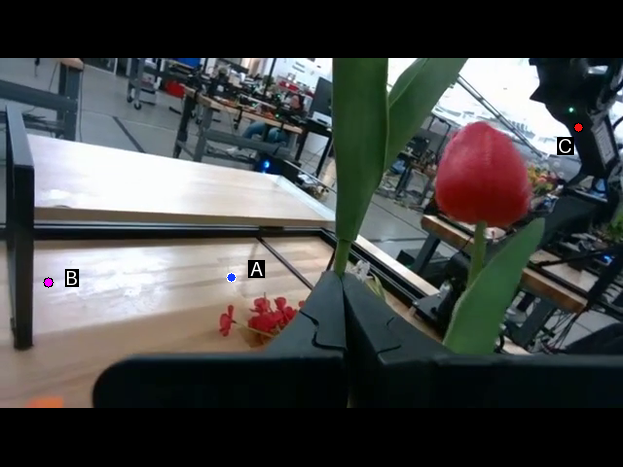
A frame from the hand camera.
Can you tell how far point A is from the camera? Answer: Around 51.7 centimetres
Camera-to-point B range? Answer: Around 37.0 centimetres
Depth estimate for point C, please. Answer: Around 48.7 centimetres
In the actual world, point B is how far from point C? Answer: Around 77.2 centimetres
